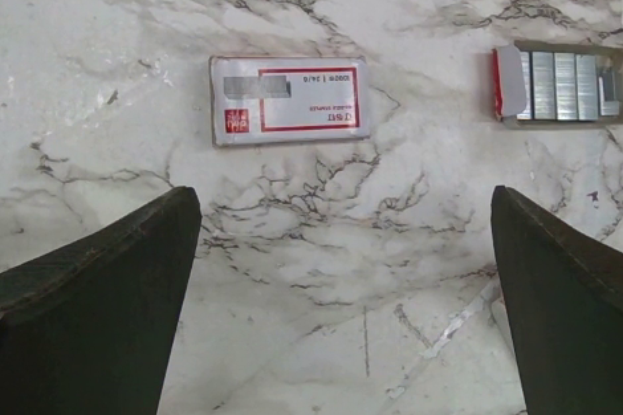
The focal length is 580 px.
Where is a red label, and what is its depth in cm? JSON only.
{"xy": [235, 114], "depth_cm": 24.1}
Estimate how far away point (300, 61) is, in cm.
25.1
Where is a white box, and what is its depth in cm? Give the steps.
Location: (285, 100)
Edges: (212, 101), (366, 96)
Size in pixels = √((366 - 212)² + (101 - 96)²) = 154 px
Real size ≈ 6.6 cm
Depth = focal length × real size / size in pixels = 580 × 6.6 / 154 = 24.9 cm
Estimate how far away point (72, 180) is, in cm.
23.8
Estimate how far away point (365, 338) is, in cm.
26.6
